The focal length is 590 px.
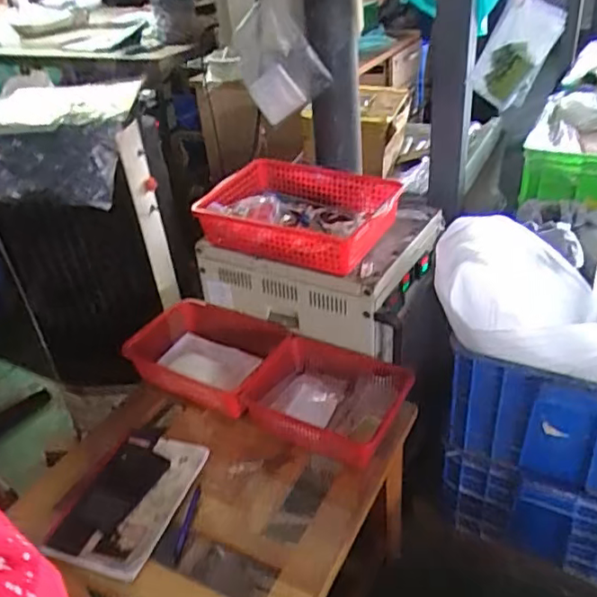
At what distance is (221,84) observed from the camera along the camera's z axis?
79.23 inches

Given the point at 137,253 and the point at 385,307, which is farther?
the point at 137,253

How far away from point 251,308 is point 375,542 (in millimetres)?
557

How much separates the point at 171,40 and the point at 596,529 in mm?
1972

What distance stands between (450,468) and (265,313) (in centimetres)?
47.4

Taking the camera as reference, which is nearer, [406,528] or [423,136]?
[406,528]

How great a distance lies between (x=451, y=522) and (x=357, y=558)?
0.22 metres

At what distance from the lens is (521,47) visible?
1.10 metres

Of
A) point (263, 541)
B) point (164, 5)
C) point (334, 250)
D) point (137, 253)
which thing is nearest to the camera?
point (263, 541)

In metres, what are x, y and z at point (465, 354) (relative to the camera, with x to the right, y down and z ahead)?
(0.281, 0.095, 0.996)

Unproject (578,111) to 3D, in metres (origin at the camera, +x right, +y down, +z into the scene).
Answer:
(0.795, -0.532, 1.675)

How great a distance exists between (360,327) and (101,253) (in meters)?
0.61

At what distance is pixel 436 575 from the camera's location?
1.21 metres

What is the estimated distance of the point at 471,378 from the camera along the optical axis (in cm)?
101.0

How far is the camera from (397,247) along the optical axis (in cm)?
113.9

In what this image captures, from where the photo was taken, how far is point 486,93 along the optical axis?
1.24m

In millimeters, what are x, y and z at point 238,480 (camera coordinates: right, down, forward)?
(-103, 312, 1013)

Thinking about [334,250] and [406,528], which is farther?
[406,528]

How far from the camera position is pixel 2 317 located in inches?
81.15

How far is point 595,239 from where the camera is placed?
120.3cm

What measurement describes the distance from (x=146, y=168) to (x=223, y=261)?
274mm

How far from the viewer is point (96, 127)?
1.12 metres

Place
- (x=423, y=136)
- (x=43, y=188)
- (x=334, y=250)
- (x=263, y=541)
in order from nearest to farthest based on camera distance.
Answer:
(x=263, y=541) → (x=334, y=250) → (x=43, y=188) → (x=423, y=136)
